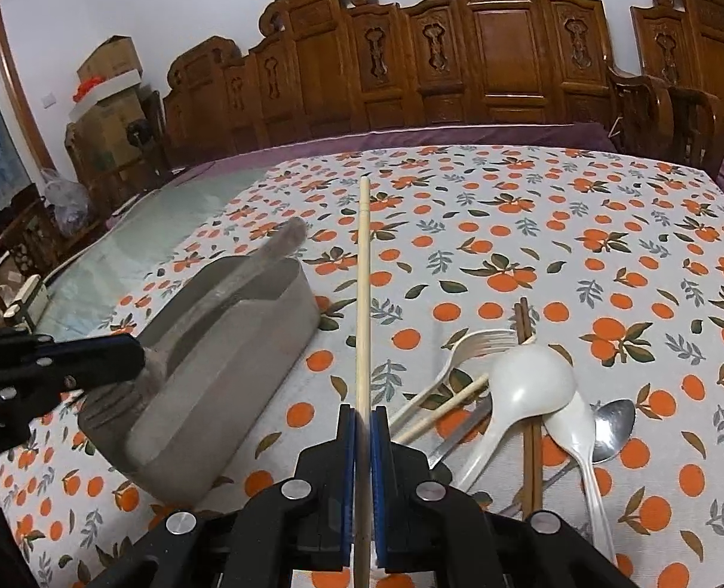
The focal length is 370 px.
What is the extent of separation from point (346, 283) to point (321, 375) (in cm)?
10.9

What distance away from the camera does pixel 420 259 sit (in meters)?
0.35

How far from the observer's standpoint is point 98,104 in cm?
140.8

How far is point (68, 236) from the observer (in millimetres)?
1423

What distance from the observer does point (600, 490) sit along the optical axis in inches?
5.79

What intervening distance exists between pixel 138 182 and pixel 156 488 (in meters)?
1.99

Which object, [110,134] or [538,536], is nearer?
[538,536]

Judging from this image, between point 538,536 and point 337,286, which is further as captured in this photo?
point 337,286

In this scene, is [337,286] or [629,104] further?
[629,104]

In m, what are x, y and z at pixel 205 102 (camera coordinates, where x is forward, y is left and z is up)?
(1.570, 0.786, 0.988)

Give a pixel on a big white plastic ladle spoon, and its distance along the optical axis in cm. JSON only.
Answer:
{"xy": [529, 378], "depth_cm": 19.0}

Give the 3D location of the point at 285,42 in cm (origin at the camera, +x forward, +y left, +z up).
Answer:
(125.7, 31.4, 106.5)

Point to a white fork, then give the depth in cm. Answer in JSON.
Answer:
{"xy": [475, 342], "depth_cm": 25.3}

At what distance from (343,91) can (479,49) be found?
0.54 meters

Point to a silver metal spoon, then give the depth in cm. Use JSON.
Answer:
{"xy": [611, 420], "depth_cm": 16.0}

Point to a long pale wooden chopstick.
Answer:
[362, 295]

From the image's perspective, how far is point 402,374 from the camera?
0.25 m

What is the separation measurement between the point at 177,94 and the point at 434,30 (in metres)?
1.39

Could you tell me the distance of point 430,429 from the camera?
0.689 feet

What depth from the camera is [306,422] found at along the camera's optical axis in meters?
0.23

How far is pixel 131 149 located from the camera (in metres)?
1.63

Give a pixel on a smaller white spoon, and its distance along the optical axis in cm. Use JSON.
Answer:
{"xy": [573, 433], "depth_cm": 16.7}
